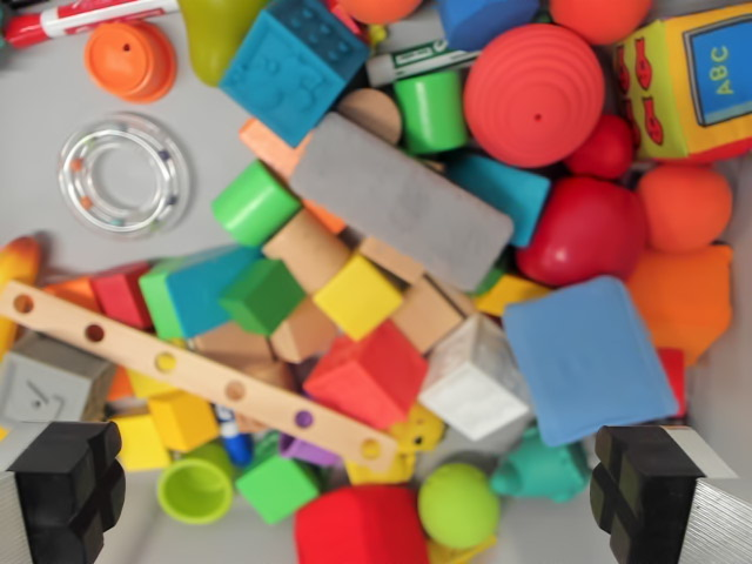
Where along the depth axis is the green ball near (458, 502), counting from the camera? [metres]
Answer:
about 0.443 m
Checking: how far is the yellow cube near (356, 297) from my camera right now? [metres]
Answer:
about 0.396 m
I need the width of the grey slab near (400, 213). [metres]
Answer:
about 0.049 m
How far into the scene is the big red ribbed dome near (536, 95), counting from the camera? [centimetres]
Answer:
about 33.0 cm
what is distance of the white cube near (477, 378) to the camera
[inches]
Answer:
about 15.5 in
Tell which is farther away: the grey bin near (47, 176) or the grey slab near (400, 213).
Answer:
the grey bin
